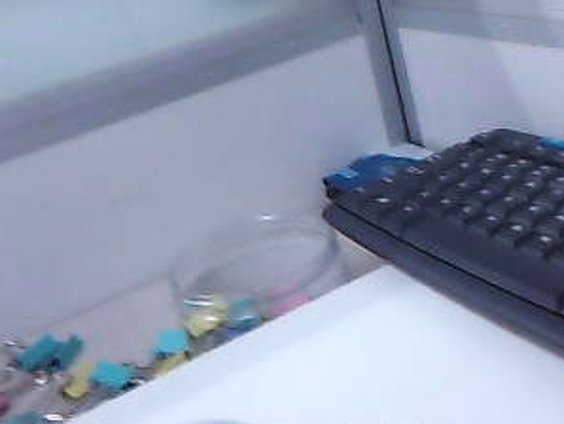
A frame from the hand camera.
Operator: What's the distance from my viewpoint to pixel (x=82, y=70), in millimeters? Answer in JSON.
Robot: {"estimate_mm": 603}
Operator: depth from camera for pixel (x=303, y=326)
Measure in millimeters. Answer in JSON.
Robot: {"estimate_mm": 436}
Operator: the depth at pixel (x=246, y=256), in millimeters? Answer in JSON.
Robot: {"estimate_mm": 540}
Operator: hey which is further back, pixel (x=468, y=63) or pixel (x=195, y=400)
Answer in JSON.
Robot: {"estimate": "pixel (x=468, y=63)"}
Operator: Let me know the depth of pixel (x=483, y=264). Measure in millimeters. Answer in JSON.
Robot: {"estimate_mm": 396}
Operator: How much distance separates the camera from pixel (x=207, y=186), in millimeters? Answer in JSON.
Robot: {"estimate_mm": 646}
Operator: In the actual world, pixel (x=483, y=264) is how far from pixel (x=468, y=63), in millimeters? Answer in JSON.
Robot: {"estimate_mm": 233}
